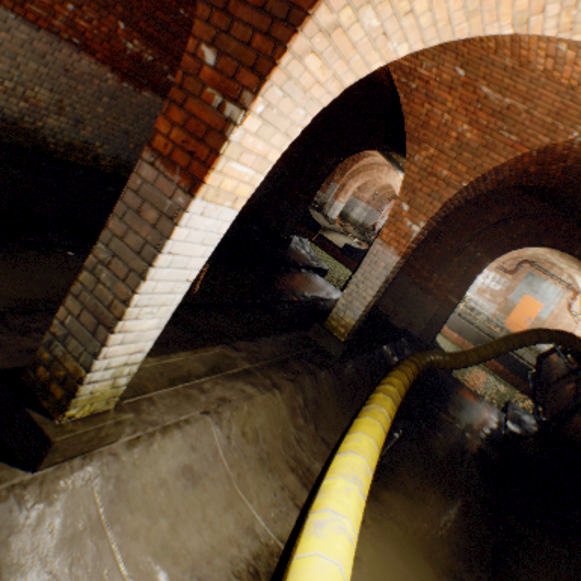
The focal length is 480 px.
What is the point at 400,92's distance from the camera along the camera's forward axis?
6399mm

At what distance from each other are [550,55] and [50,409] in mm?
4963

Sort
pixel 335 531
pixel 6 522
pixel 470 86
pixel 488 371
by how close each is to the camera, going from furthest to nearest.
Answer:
pixel 488 371, pixel 470 86, pixel 335 531, pixel 6 522

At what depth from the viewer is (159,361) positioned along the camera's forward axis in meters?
4.71

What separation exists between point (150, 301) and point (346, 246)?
23395 mm

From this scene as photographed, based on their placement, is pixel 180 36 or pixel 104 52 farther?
pixel 180 36

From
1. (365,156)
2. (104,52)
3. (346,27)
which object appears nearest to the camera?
(346,27)

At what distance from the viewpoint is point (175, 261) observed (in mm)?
2911

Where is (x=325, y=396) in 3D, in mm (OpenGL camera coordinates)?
(485, -1329, -6466)

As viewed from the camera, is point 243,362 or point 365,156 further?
point 365,156

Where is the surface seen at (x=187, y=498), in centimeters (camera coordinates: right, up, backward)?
(-72, -147, -378)

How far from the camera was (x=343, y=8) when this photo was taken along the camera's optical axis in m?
2.25

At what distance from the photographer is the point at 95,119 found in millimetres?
7788

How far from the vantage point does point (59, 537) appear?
2932 millimetres

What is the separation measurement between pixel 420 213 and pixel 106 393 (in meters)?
5.12

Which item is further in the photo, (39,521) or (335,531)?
(335,531)

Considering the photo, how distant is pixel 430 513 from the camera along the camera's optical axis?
19.8ft

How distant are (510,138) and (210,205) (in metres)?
4.55

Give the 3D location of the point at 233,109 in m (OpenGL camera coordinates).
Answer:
(-0.30, 0.97, -2.50)

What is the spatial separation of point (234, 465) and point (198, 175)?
2719mm

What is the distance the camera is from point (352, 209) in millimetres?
33548

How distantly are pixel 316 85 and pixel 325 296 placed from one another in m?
10.2

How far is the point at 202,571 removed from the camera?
11.4 ft
